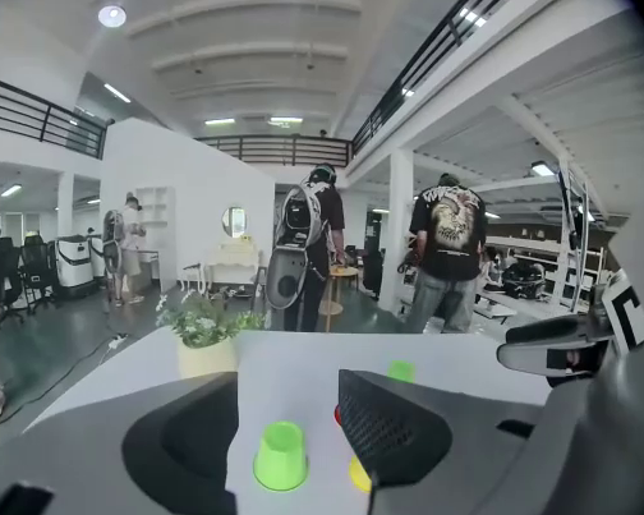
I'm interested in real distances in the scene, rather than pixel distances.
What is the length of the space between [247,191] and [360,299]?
2.810m

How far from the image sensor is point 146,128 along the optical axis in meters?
2.451

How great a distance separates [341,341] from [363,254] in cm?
379.0

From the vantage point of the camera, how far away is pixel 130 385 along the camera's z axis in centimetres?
21.5

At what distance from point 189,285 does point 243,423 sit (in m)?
3.554

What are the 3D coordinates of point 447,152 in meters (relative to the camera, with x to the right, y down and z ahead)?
(2.172, -1.786, 2.943)

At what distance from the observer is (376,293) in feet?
12.160

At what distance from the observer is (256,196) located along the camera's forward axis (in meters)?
3.288

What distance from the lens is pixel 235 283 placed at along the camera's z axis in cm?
310.2

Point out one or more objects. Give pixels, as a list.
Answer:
- yellow cup (357,472)

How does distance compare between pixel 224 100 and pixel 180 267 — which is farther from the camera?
pixel 224 100

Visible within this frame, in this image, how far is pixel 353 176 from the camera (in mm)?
4672

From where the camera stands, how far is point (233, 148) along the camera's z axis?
4364 millimetres

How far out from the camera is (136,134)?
94.24 inches

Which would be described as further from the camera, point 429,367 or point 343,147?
point 343,147

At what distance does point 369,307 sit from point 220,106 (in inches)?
247.93

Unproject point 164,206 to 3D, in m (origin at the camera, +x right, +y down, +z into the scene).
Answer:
(-2.712, -0.978, 2.705)
